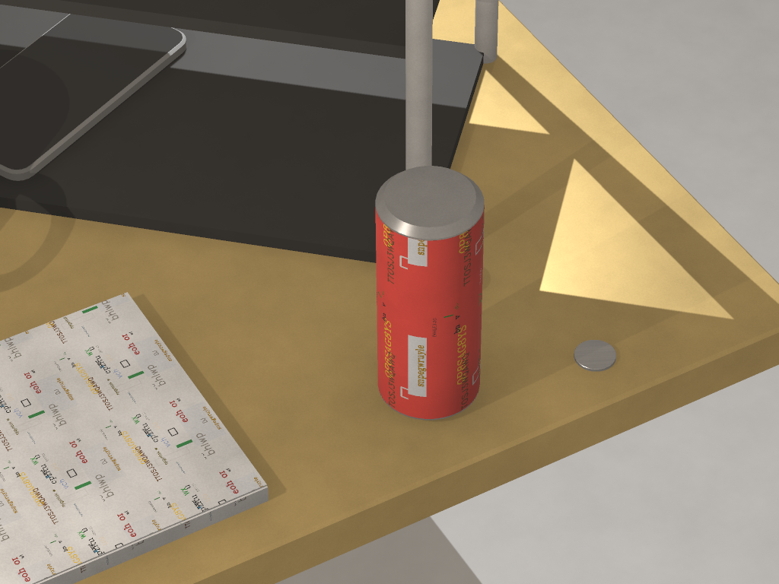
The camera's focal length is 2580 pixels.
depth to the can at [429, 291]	1.26 metres
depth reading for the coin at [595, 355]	1.36 metres
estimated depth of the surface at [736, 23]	2.69 metres
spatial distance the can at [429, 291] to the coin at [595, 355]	0.14 metres
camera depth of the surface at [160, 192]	1.44 metres
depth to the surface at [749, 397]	2.30 metres
